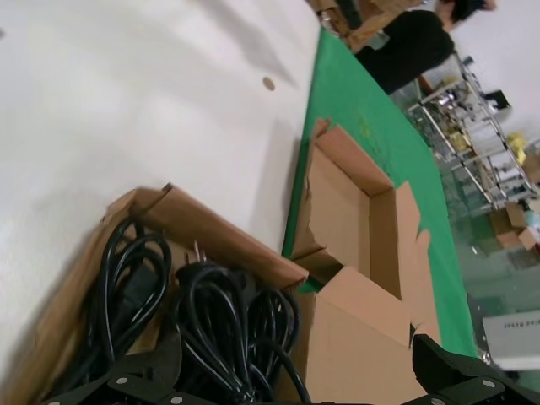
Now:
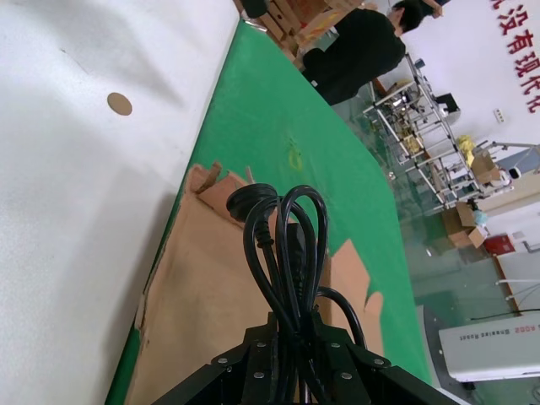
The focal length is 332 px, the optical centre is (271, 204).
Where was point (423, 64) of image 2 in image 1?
[471, 61]
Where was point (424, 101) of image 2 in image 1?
[473, 99]
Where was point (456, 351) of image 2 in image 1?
[500, 339]
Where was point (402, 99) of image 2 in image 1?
[449, 97]
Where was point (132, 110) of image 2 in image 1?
[274, 87]
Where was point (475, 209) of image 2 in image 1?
[526, 210]
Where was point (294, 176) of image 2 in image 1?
[364, 140]
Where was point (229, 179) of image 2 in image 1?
[336, 129]
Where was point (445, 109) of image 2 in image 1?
[495, 106]
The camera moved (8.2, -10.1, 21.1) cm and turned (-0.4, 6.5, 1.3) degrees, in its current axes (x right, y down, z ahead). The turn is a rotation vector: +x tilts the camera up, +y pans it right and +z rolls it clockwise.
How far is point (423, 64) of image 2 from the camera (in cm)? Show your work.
In image 1: (471, 61)
Lens distortion: small
With the camera's turn undone = (471, 61) rotated by (0.4, -6.5, -1.3) degrees = (420, 63)
Disparity in x = 420 - 423 = -3 px, too small to triangulate
Depth by eye ≈ 414.1 cm
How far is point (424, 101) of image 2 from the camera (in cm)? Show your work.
In image 1: (473, 99)
Lens distortion: small
With the camera's turn undone = (473, 99) rotated by (0.4, -6.5, -1.3) degrees = (423, 99)
Disparity in y = 99 - 101 = -2 px, too small to triangulate
Depth by eye ≈ 452.4 cm
